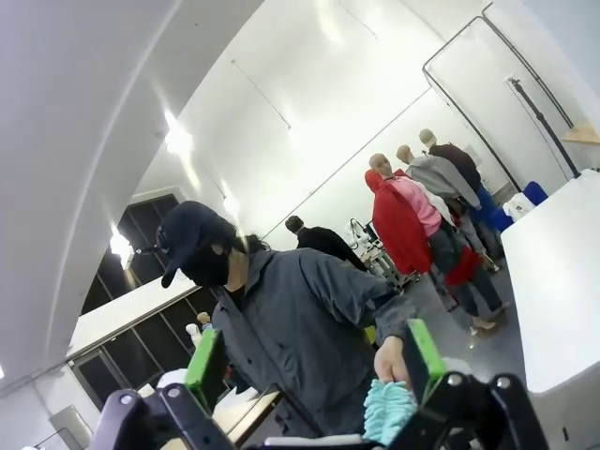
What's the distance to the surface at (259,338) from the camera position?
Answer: about 0.85 m
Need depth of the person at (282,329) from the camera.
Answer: about 0.81 m
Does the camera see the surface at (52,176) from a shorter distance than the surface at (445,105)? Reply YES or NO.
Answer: YES
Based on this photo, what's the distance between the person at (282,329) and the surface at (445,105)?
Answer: about 5.30 m
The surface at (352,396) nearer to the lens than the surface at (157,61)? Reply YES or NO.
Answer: YES
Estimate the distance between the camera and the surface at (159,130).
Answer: about 2.02 m
